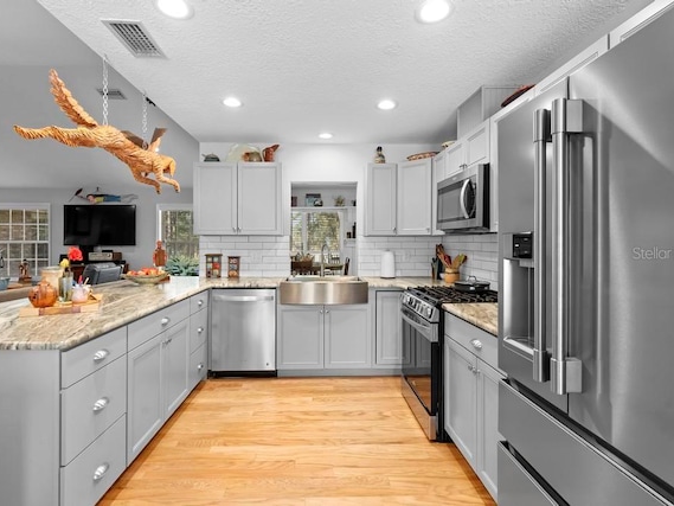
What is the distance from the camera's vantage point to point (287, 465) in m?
2.14

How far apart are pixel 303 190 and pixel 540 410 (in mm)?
3529

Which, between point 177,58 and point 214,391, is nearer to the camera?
point 177,58

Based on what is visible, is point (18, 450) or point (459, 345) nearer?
point (18, 450)

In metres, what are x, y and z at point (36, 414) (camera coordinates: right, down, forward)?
(-1.15, 0.61, 1.40)

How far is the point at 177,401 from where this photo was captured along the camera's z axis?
2.68 m

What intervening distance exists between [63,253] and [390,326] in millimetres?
7616

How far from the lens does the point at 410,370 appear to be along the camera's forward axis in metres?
2.87

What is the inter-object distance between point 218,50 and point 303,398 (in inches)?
101

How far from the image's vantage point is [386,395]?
3.17m

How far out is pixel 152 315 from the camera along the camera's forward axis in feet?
7.34

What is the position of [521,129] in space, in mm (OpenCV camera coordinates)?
(551, -368, 1153)

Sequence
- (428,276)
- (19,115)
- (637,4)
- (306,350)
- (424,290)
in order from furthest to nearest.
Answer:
(19,115) > (428,276) > (306,350) > (424,290) > (637,4)

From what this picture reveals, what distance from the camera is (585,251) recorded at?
2.91 ft

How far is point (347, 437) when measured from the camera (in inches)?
96.7

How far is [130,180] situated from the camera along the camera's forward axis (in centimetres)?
761

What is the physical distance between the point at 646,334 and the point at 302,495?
1717mm

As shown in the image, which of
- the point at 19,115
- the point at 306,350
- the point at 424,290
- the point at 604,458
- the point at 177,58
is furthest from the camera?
the point at 19,115

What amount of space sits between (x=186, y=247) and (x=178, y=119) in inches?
205

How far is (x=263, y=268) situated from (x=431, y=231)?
1839 millimetres

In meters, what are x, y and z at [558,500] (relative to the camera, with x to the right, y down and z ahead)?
(0.59, 0.66, 1.03)

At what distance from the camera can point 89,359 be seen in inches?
62.7

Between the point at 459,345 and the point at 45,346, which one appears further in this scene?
the point at 459,345
